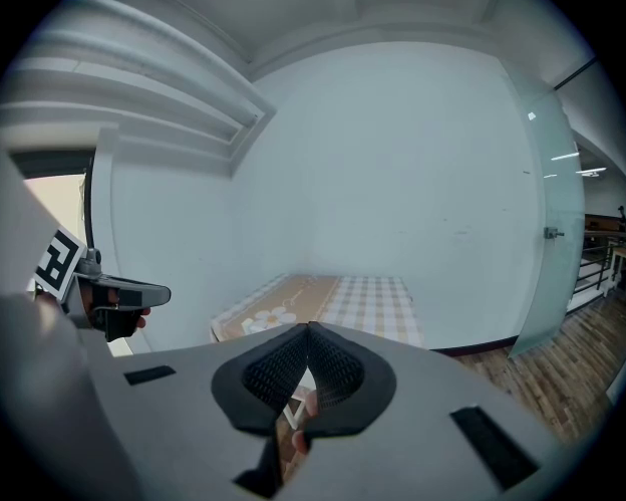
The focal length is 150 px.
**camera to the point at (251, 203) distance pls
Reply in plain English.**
Roughly 113.5 cm.

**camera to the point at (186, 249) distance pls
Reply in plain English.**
Roughly 83.6 cm.

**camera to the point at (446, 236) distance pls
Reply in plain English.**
Roughly 73.1 cm.

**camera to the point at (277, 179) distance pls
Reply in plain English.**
Roughly 101.6 cm.

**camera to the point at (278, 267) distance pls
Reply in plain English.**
Roughly 114.8 cm.

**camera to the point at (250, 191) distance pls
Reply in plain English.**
Roughly 111.9 cm.

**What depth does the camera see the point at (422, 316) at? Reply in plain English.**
85.4 cm or so.

